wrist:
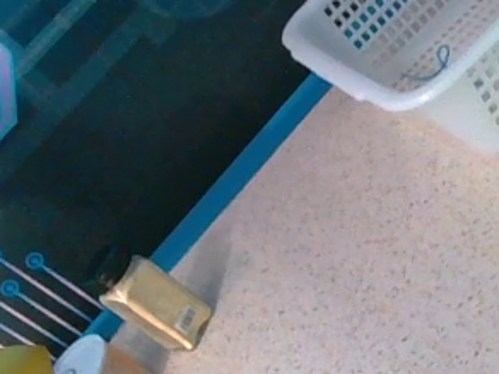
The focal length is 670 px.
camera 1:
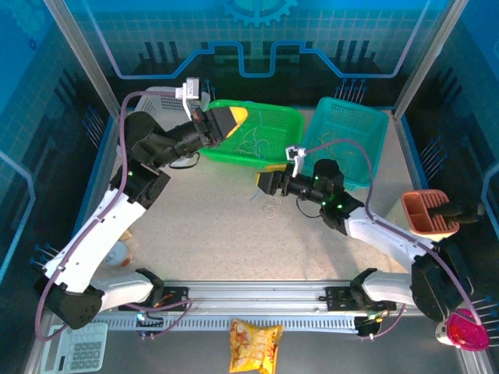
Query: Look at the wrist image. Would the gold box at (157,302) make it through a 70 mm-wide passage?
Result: yes
